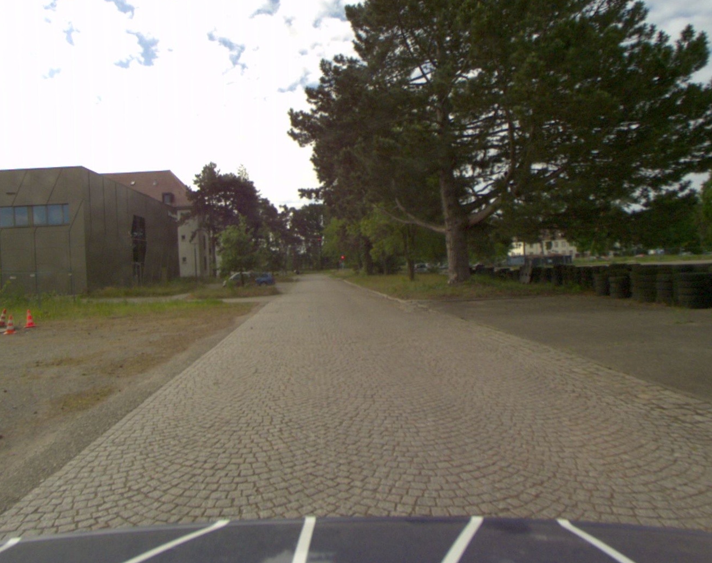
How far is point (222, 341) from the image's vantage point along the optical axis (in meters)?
11.5

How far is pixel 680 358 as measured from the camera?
27.6ft

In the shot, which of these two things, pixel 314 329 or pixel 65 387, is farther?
pixel 314 329

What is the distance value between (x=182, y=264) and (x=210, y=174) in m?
15.1

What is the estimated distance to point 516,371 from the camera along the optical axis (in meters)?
7.98

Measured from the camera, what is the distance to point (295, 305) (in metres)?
22.0

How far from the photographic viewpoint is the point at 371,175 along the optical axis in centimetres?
1659

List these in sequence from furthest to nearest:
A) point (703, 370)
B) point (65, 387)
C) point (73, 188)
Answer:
point (73, 188) → point (703, 370) → point (65, 387)

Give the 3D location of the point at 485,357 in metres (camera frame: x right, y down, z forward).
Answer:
(2.27, 1.37, 9.17)

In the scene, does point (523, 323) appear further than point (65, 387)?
Yes

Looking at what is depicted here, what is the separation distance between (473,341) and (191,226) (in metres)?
70.5

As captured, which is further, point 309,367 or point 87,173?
point 87,173

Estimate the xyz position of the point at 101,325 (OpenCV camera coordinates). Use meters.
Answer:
(-8.20, 1.42, 15.07)

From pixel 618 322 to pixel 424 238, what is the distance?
21365mm

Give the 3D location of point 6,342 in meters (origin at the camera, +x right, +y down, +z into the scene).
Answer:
(-9.17, 1.61, 12.09)

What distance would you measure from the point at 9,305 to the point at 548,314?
2330 centimetres

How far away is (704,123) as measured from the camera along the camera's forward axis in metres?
18.1

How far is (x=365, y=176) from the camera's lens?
19.2 meters

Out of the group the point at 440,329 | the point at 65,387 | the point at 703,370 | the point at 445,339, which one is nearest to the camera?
the point at 65,387

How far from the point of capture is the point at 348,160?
17578mm

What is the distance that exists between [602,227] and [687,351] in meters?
18.3

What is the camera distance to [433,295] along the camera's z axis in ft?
68.7

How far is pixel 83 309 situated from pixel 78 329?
9023mm
